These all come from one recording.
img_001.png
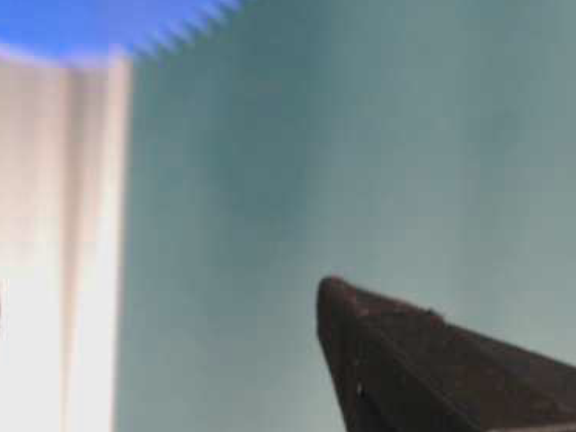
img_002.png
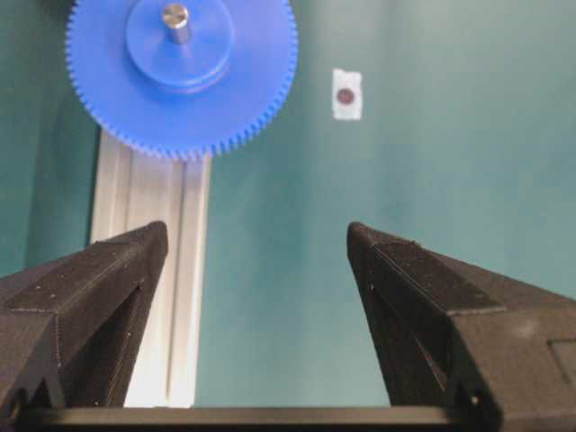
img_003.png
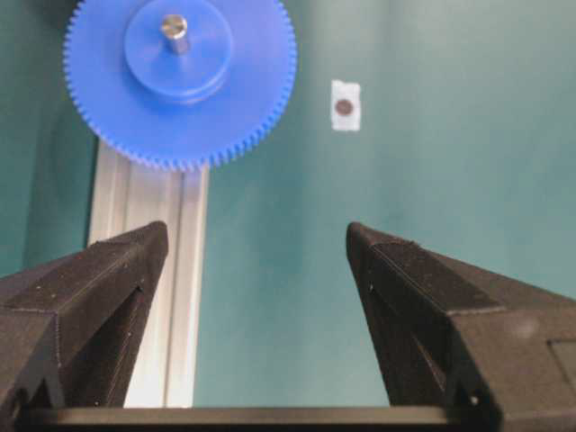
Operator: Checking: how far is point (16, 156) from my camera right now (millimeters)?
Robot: 346
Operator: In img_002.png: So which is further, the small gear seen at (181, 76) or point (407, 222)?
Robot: point (407, 222)
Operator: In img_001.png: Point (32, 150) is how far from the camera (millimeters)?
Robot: 292
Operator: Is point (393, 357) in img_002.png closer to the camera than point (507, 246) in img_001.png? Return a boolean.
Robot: True
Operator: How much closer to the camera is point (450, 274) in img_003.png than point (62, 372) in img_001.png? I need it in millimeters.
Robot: 200
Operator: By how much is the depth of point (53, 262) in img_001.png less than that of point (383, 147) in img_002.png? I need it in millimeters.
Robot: 60
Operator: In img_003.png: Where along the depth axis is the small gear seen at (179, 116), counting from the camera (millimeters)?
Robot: 301
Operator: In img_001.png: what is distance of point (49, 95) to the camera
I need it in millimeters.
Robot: 292
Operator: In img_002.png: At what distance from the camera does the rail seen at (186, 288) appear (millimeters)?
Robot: 326
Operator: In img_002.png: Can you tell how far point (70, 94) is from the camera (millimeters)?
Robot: 357
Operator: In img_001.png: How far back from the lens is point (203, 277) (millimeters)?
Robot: 313
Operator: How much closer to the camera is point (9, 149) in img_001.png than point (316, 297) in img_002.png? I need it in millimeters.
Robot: 46
